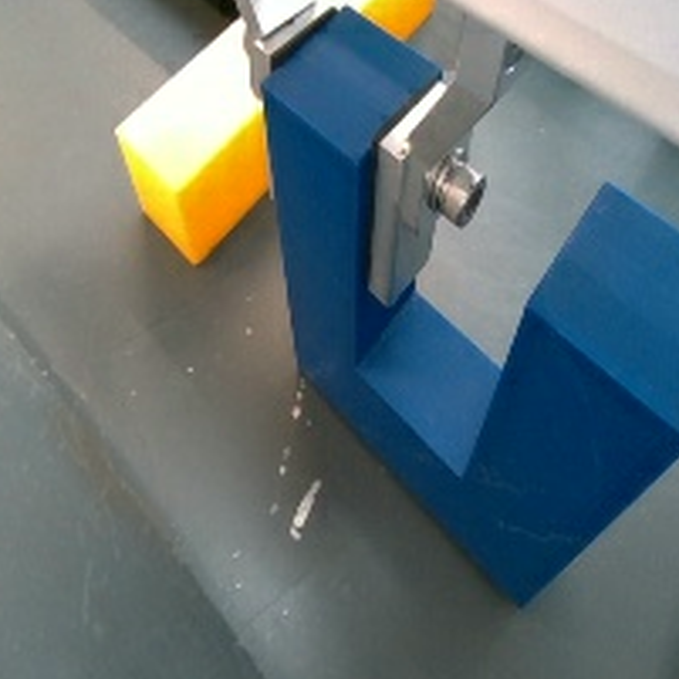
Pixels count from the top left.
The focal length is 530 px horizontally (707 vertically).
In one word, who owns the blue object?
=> Unknown
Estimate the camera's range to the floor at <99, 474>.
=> about 0.174 metres
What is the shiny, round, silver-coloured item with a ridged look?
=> It looks like a metal bolt or screw.
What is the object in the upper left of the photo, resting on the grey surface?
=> A yellow block
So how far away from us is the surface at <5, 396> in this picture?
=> about 0.175 metres
